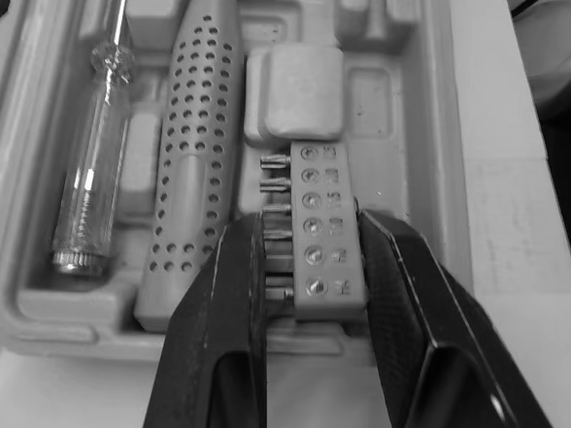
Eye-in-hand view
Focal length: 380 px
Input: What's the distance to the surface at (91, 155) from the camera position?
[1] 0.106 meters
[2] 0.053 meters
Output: [1] 0.106 meters
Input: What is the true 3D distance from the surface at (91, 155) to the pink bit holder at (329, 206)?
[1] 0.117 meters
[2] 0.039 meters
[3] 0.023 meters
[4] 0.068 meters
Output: [4] 0.068 meters
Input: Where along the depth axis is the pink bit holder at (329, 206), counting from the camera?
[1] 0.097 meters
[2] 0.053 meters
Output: [1] 0.097 meters
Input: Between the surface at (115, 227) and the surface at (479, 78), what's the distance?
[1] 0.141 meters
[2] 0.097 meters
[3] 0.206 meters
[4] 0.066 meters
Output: [1] 0.141 meters
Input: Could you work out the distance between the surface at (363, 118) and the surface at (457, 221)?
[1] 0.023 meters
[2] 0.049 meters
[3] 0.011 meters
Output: [2] 0.049 meters
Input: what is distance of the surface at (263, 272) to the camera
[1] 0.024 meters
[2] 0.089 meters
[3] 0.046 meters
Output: [2] 0.089 meters
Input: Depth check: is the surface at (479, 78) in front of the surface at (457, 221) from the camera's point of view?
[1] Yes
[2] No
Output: [2] No
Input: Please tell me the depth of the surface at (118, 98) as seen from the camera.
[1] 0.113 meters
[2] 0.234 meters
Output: [1] 0.113 meters
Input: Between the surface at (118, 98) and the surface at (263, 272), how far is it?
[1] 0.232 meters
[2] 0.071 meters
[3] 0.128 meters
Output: [2] 0.071 meters
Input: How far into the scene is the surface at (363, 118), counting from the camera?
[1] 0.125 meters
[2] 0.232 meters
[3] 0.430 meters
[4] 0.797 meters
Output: [1] 0.125 meters
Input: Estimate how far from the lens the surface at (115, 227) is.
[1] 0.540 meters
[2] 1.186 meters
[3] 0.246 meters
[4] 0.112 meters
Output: [4] 0.112 meters
